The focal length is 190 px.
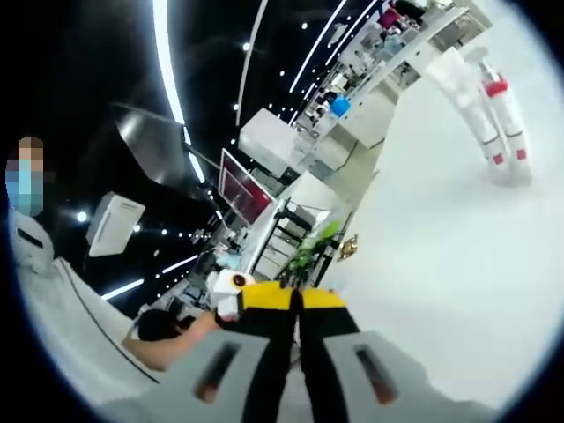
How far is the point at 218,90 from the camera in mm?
2776

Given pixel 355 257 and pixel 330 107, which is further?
pixel 330 107

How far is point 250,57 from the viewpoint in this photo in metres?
2.61

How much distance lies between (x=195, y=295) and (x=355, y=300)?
251.73 inches

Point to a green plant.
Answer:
(311, 251)

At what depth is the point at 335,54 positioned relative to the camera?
4.53 m

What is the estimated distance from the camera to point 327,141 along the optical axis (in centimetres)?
368.5

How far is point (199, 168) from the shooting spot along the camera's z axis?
409.6cm

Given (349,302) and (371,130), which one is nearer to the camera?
(349,302)

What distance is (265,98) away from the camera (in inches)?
179.12

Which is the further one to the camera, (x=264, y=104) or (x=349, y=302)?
(x=264, y=104)

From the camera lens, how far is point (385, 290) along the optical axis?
0.25 meters

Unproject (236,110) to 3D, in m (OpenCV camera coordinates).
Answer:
(-1.402, -2.312, 3.884)

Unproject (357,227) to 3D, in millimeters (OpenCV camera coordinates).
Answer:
(161, 55, 454)

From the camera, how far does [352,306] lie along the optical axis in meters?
0.29

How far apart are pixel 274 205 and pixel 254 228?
222 mm

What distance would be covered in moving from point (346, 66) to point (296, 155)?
10.858ft

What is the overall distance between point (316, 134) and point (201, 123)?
2.52 meters
